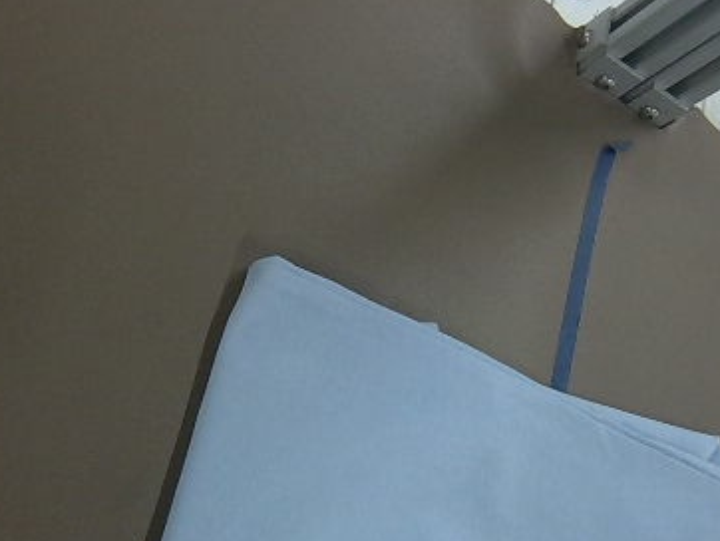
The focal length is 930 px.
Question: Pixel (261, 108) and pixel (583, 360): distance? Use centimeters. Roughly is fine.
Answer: approx 19 centimeters

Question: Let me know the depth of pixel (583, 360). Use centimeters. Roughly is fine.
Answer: Close to 45 centimeters.

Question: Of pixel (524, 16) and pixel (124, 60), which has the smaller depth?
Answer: Pixel (124, 60) is closer to the camera.

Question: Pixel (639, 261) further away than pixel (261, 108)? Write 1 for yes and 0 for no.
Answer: 1

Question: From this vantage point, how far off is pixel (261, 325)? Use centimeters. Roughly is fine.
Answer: Looks like 37 centimeters.

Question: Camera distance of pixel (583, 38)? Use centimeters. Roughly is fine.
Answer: Somewhere near 50 centimeters.

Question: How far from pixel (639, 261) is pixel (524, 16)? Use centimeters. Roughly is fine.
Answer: Roughly 14 centimeters.

